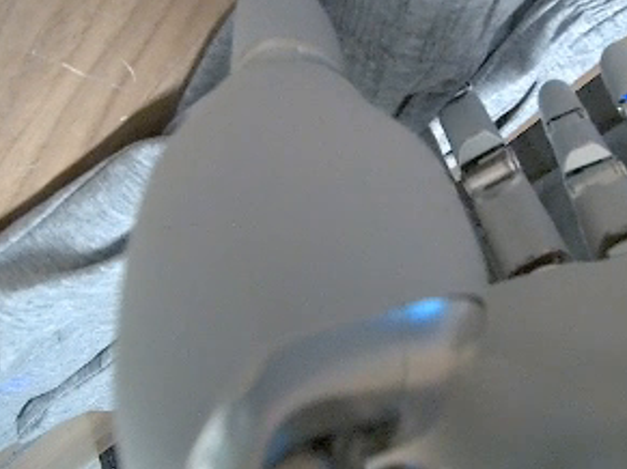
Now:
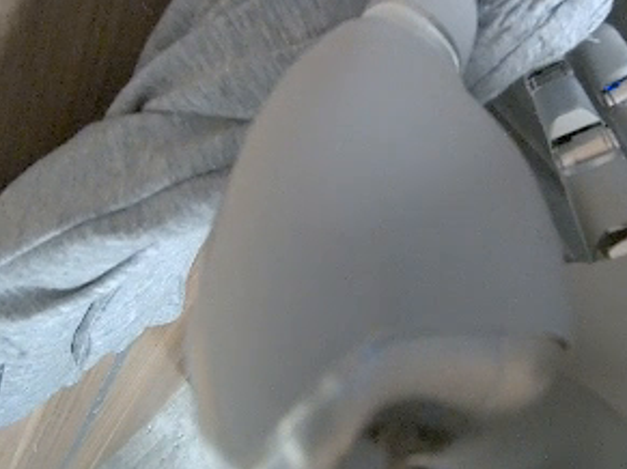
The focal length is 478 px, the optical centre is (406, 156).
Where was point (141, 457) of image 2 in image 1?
out of view
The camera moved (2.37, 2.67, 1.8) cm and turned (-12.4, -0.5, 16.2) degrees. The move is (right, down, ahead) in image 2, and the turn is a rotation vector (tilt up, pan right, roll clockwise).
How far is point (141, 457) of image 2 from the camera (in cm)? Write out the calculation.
Match in image 1: out of view, so can't triangulate
Depth by eye ≈ 86.5 cm
